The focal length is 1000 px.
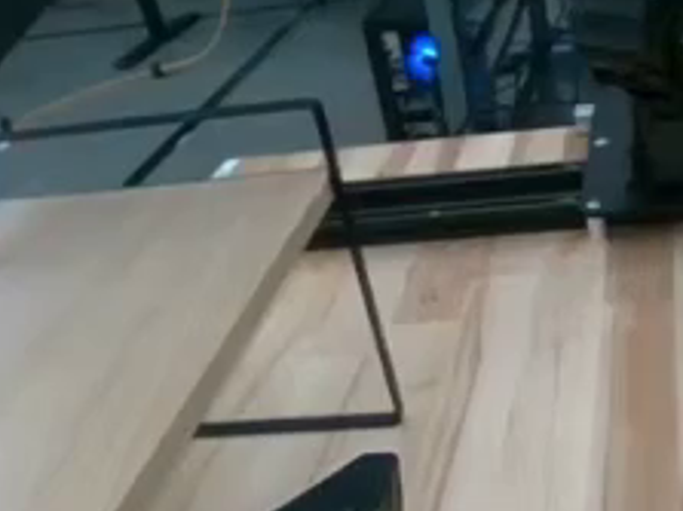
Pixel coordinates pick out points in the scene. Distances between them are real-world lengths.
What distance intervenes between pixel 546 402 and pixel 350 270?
0.222 m

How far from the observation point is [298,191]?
459 mm

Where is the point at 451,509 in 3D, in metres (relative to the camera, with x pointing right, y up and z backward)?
(0.053, -0.120, -0.461)

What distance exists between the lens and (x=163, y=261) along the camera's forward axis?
0.421 meters

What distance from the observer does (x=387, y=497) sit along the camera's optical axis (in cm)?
9.4

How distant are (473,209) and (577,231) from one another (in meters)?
0.076

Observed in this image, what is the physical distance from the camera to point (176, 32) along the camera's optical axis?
4.677m

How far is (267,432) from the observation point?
21.85 inches

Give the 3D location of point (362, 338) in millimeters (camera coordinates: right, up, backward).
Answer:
(15, -52, -618)

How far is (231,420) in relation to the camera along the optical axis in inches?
22.54

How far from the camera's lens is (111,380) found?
345mm

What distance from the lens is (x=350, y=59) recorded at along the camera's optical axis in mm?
3804

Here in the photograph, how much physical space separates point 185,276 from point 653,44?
1.106 feet

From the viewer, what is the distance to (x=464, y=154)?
83.4 centimetres

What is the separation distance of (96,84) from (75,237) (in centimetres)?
385.4

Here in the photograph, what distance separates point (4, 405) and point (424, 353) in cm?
28.7

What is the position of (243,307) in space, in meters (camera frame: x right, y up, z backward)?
(-0.033, -0.019, -0.371)
